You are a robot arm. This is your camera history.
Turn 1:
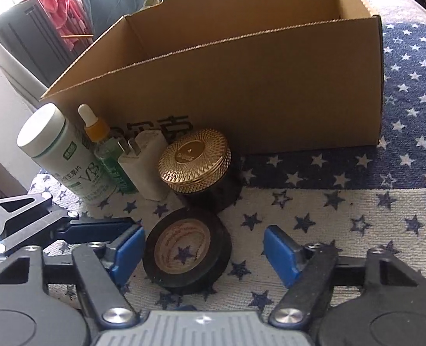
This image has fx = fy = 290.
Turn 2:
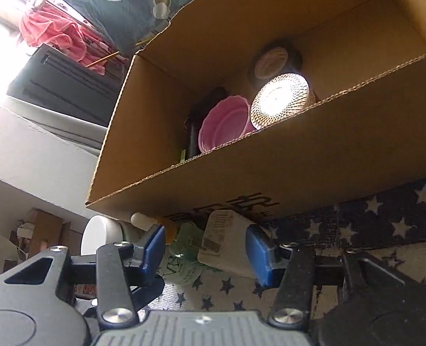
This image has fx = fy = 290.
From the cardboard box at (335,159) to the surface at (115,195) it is 6 in.
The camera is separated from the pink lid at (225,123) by 13 in.
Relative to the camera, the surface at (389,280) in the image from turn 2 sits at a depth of 3 in.
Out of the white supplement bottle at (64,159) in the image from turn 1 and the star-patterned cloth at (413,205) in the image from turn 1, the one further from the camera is the white supplement bottle.
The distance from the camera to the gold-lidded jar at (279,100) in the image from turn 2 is 9 in.
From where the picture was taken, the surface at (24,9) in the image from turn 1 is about 42 in away.
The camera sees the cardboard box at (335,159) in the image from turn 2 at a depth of 6 in.
